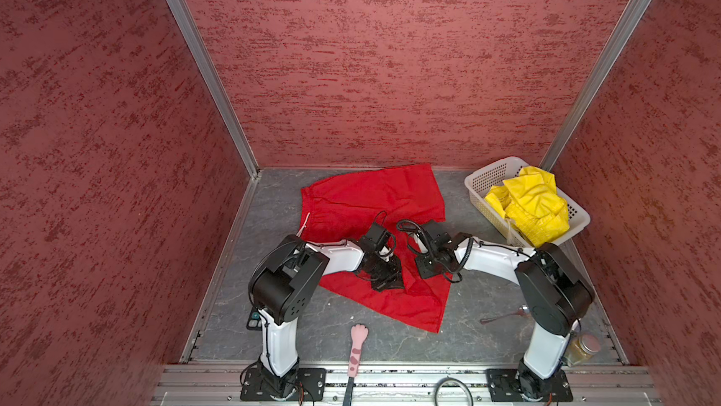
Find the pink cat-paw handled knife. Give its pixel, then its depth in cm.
(359, 333), 81.3 cm
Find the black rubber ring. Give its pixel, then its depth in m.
(470, 396), 0.728 m
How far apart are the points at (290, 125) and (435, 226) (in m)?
0.673
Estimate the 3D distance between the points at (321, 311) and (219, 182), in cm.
55.9
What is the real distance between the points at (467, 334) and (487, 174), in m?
0.563
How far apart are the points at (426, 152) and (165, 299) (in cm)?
95.0
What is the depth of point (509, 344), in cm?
82.3
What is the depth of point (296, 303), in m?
0.504
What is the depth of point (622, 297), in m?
0.862
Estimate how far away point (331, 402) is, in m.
0.730
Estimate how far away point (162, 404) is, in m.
0.724
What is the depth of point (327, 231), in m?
1.007
